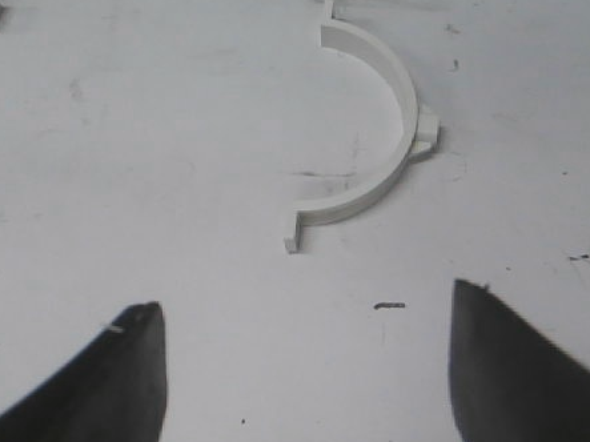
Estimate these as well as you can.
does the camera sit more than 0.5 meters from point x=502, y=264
No
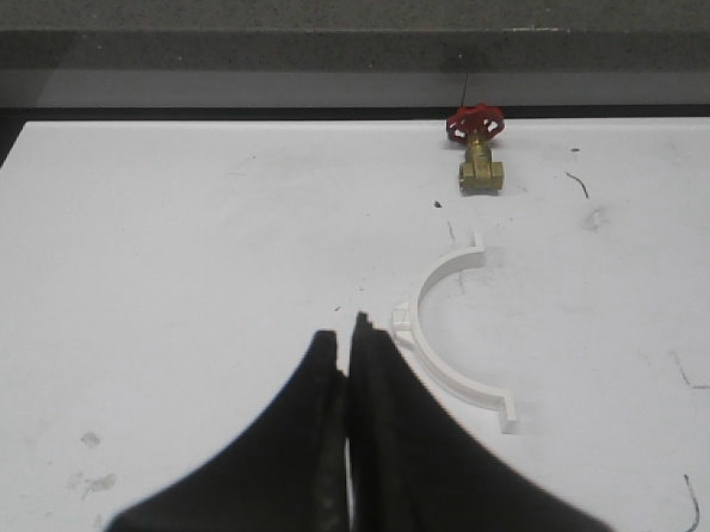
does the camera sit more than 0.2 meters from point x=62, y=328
Yes
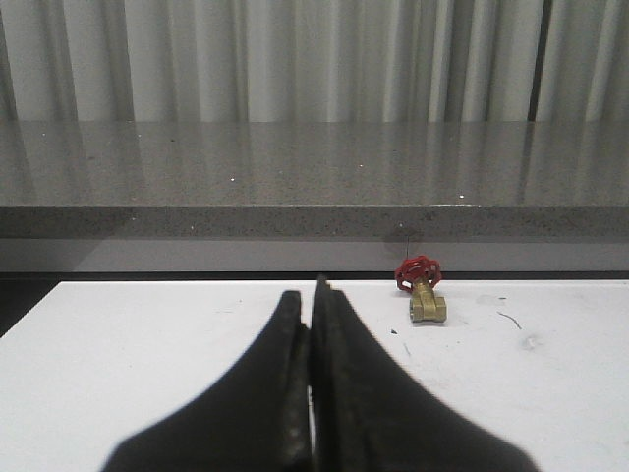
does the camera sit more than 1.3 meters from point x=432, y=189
No
